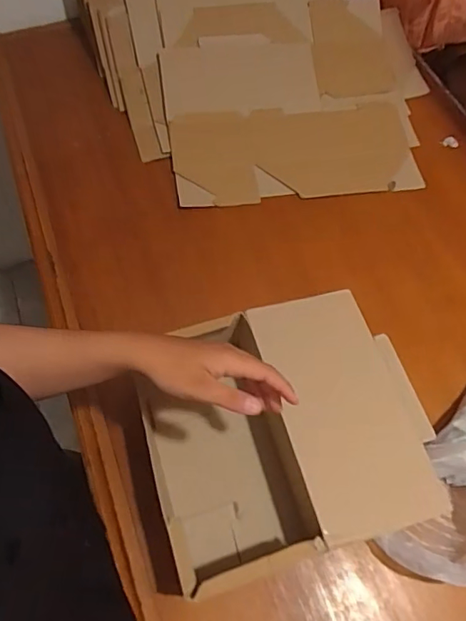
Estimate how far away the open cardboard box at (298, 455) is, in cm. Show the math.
Endpoints: (154, 485), (422, 407)
Physical span ≈ 32.3 cm
Apparent span = √((422 − 154)² + (485 − 407)²) = 279 px
Focal length ≈ 500 px
Depth = focal length × physical span / apparent span = 500 × 32.3 / 279 = 57.9 cm
